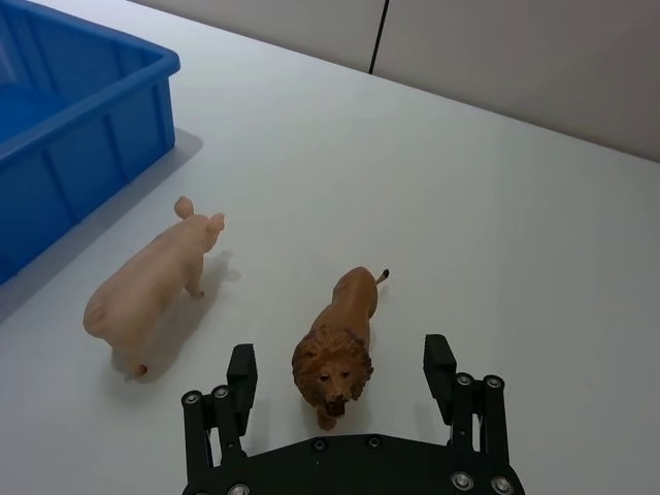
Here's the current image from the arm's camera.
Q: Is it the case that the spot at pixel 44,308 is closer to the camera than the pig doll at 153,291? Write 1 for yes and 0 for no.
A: 0
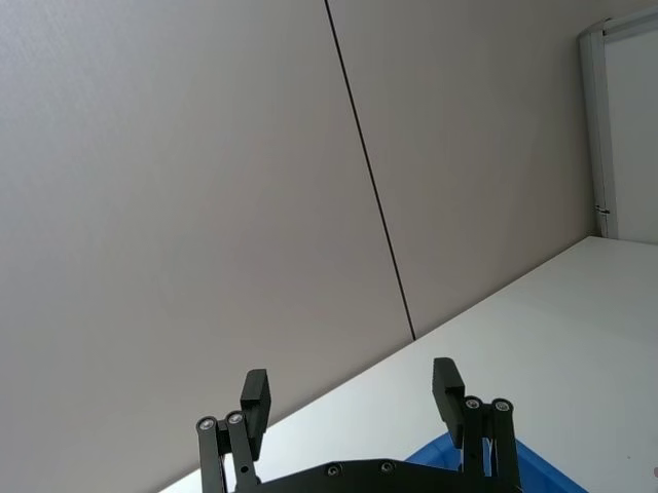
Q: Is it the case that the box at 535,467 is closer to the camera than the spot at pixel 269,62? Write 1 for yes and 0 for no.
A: 1
